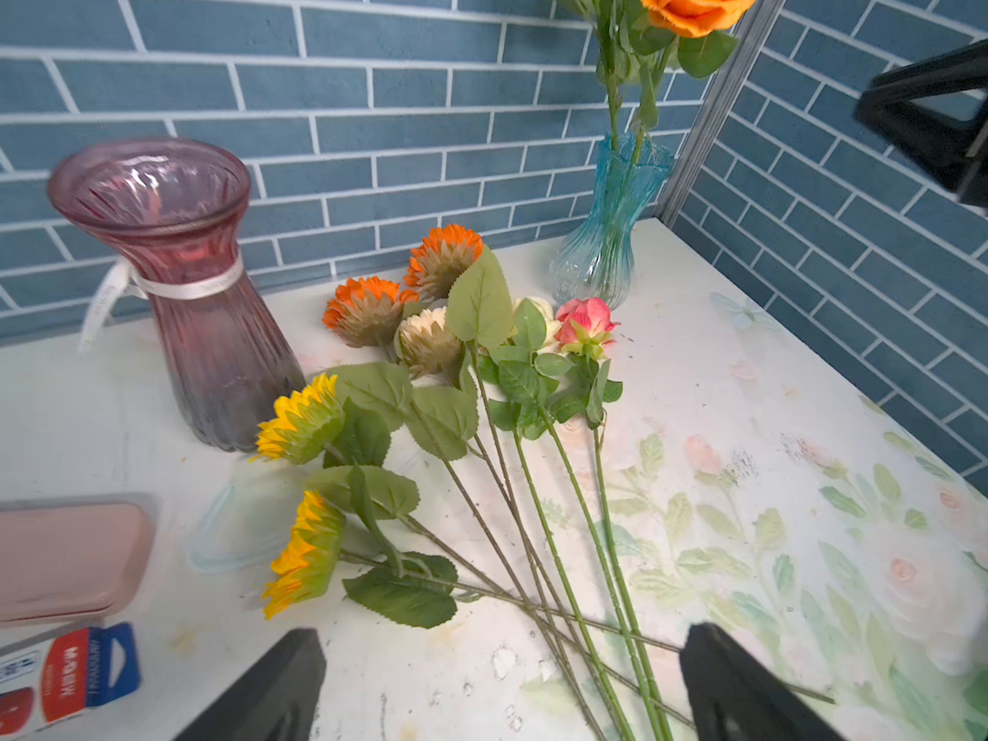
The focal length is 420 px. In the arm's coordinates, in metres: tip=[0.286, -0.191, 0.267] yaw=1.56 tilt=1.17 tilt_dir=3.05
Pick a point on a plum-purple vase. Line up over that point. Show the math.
Plum-purple vase: pixel (207, 331)
Spot straight below the gripper: (429, 721)
Offset right in the image ≈ -0.186 m
Offset up in the image ≈ 0.199 m
Image right, in the arm's axes = (cos(yaw), sin(yaw)) = (cos(1.56), sin(1.56)) = (0.011, 1.000)
Image up, in the arm's axes = (-sin(yaw), cos(yaw)) = (-1.000, 0.011)
Move = offset right × image right + offset up × image up = -0.186 × (0.011, 1.000) + 0.199 × (-1.000, 0.011) = (-0.201, -0.184) m
Goal = tip + move = (0.286, -0.191) + (-0.201, -0.184) = (0.085, -0.375) m
Length of the move = √((-0.201)² + (-0.184)²) = 0.273 m
Lined up before moving (within 0.02 m)? 0.273 ≥ 0.02, so no
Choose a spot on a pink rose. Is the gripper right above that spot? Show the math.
Pink rose: pixel (587, 320)
Spot straight below the gripper: (429, 721)
Offset right in the image ≈ 0.143 m
Offset up in the image ≈ 0.357 m
Image right, in the arm's axes = (cos(yaw), sin(yaw)) = (cos(1.56), sin(1.56)) = (0.011, 1.000)
Image up, in the arm's axes = (-sin(yaw), cos(yaw)) = (-1.000, 0.011)
Move = offset right × image right + offset up × image up = 0.143 × (0.011, 1.000) + 0.357 × (-1.000, 0.011) = (-0.355, 0.147) m
Goal = tip + move = (0.286, -0.191) + (-0.355, 0.147) = (-0.069, -0.044) m
Length of the move = √((-0.355)² + 0.147²) = 0.384 m
Lined up (within 0.02 m)? 0.384 ≥ 0.02, so no
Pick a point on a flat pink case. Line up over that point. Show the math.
Flat pink case: pixel (26, 563)
Spot straight below the gripper: (429, 721)
Offset right in the image ≈ -0.280 m
Offset up in the image ≈ 0.075 m
Image right, in the arm's axes = (cos(yaw), sin(yaw)) = (cos(1.56), sin(1.56)) = (0.011, 1.000)
Image up, in the arm's axes = (-sin(yaw), cos(yaw)) = (-1.000, 0.011)
Move = offset right × image right + offset up × image up = -0.280 × (0.011, 1.000) + 0.075 × (-1.000, 0.011) = (-0.078, -0.279) m
Goal = tip + move = (0.286, -0.191) + (-0.078, -0.279) = (0.208, -0.470) m
Length of the move = √((-0.078)² + (-0.279)²) = 0.290 m
Lined up before moving (within 0.02 m)? 0.290 ≥ 0.02, so no
